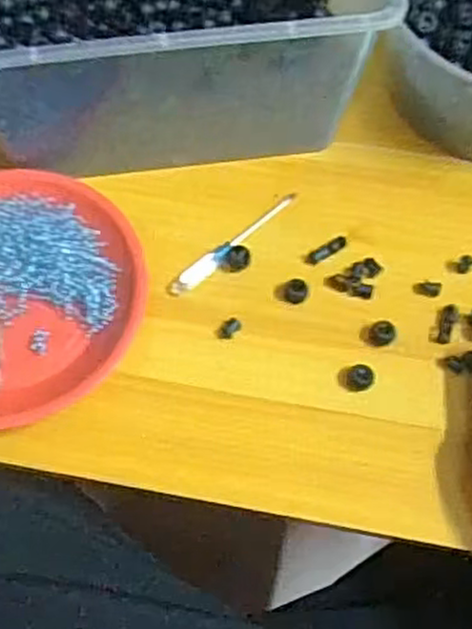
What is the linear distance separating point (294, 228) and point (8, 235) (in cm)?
21.0

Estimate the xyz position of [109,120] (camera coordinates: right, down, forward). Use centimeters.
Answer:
(-9.5, -14.5, 56.3)

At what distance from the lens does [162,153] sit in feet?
1.910

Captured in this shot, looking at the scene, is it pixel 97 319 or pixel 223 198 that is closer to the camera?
pixel 97 319

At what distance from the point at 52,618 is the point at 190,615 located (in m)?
0.089

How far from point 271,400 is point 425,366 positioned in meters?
0.108

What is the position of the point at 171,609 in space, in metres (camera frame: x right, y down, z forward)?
(-0.043, 0.197, 0.481)

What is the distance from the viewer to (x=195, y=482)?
0.486 metres

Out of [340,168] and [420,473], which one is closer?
[420,473]

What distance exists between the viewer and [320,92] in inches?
20.66

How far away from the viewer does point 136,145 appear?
22.71 inches

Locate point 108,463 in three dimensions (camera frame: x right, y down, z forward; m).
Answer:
(-0.085, 0.100, 0.487)

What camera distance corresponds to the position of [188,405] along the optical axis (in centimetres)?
50.2

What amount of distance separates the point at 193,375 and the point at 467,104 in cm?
28.4

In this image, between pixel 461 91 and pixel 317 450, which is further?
pixel 461 91

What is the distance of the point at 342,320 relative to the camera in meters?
0.518

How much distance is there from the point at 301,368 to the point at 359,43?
216 mm

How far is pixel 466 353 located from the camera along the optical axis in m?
0.503

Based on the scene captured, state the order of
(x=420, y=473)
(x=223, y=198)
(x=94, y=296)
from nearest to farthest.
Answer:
(x=420, y=473) → (x=94, y=296) → (x=223, y=198)

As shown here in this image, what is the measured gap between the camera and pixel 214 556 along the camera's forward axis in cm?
75.7

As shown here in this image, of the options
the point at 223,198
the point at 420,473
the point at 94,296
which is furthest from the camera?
the point at 223,198

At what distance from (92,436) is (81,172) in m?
0.210

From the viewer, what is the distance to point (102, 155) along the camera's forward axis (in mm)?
573
